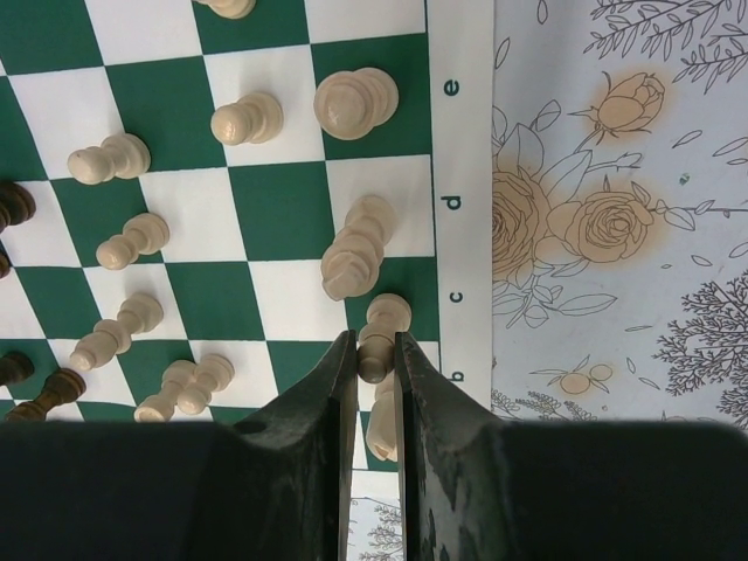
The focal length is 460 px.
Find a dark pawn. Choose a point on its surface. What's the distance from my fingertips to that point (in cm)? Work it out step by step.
Where the fingertips would meet: at (373, 345), depth ≈ 14.9 cm
Dark pawn: at (16, 367), depth ≈ 21.7 cm
Forward = object depth - fingertip depth = 21.7 - 14.9 = 6.8 cm
Right of the fingertips ≈ -17.2 cm
Down from the fingertips ≈ 2.0 cm
Total distance = √(forward² + right² + down²) = √(6.8² + (-17.2)² + 2.0²) = 18.6 cm
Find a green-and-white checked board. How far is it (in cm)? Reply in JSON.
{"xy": [95, 69], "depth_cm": 15.8}
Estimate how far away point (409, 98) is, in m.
0.148
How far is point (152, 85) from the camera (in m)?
0.157
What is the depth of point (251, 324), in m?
0.195
